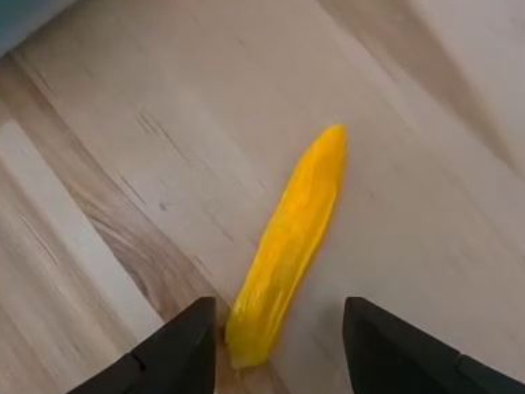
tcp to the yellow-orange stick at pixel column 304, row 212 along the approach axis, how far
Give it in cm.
1.1 centimetres.
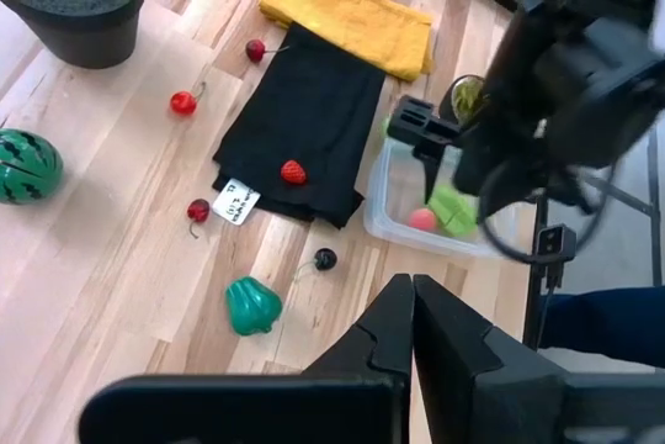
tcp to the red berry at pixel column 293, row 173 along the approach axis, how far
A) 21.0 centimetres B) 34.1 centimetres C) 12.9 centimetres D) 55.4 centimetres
B) 34.1 centimetres
